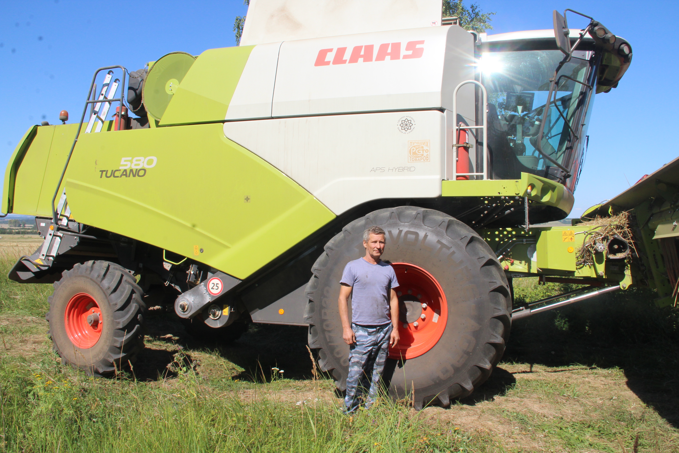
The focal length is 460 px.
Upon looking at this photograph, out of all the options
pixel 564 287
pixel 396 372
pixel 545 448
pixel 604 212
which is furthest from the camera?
pixel 564 287

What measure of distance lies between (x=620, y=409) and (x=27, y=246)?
21.8 meters

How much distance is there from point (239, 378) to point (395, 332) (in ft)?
7.06

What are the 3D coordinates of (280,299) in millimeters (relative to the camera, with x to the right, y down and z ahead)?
(-541, 667, 4266)

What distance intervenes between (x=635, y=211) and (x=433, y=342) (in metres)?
2.09

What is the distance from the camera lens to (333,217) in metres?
3.86

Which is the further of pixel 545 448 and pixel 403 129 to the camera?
pixel 403 129

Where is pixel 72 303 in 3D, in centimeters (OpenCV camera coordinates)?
(-280, 81, 487)

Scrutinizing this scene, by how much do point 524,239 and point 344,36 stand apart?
2.40 m

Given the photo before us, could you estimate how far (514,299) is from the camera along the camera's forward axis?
290 inches

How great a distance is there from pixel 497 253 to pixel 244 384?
2689mm

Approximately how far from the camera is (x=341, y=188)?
3.85 meters

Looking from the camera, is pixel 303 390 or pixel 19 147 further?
pixel 19 147

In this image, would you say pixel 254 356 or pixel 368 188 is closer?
pixel 368 188

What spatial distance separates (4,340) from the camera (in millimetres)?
5312

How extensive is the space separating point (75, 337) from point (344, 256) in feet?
10.4

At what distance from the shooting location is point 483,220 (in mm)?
4352

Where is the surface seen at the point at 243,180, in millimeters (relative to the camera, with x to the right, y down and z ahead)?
(-866, -418, 4180)

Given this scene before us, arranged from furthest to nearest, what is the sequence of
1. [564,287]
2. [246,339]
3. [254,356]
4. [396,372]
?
[564,287] → [246,339] → [254,356] → [396,372]

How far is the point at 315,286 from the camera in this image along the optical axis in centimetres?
382

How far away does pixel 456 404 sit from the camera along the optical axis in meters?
3.66

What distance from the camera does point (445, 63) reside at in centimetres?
376

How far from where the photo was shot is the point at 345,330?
342cm
